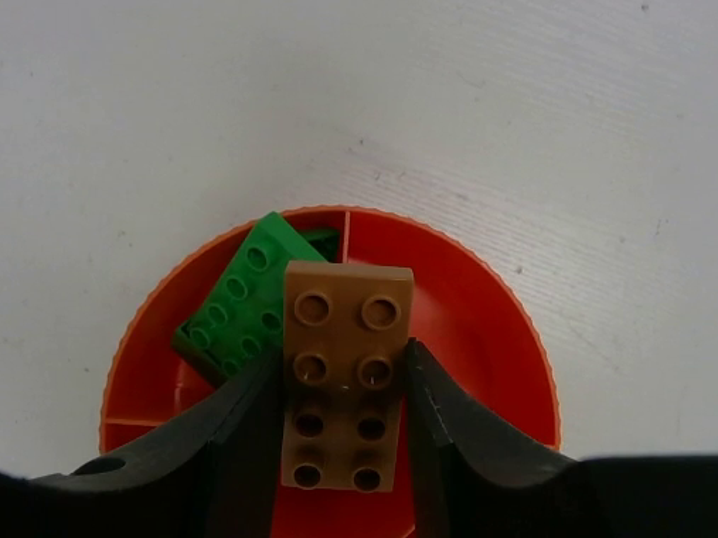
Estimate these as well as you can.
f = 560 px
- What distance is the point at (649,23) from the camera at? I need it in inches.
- Roughly 11.4 inches.
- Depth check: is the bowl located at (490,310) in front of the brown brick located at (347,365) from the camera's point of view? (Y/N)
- N
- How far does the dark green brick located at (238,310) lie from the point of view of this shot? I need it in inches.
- The depth is 7.3 inches.
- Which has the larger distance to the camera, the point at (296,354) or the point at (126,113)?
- The point at (126,113).
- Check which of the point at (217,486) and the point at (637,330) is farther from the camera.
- The point at (637,330).
